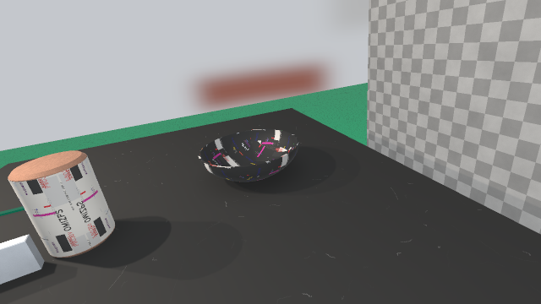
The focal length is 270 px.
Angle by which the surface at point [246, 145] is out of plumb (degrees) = 44°
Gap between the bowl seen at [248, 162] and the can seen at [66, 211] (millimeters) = 134 mm
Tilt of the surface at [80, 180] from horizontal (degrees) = 90°
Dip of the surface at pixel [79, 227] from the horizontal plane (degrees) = 90°
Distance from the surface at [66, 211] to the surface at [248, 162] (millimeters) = 280 mm
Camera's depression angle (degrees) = 22°
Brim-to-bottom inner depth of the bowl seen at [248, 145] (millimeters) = 48 mm
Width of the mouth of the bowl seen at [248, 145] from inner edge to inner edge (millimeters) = 162 mm
